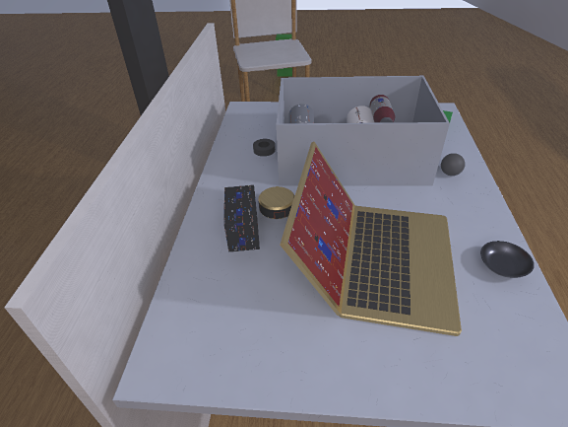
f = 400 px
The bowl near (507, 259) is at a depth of 802 millimeters.
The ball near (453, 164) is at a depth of 988 millimeters.
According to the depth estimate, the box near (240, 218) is 807 millimeters from the camera.
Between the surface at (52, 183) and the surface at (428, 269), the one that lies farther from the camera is the surface at (52, 183).
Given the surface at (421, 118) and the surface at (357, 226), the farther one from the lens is the surface at (421, 118).
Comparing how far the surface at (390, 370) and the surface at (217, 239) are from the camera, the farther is the surface at (217, 239).
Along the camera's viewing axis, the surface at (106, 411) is 641 millimeters out.
